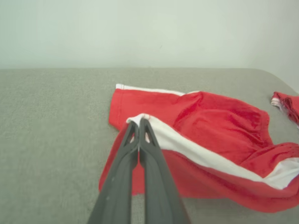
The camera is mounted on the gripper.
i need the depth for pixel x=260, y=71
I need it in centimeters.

59.9 centimeters

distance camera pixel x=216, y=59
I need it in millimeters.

662 millimeters

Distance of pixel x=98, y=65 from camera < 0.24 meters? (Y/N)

N

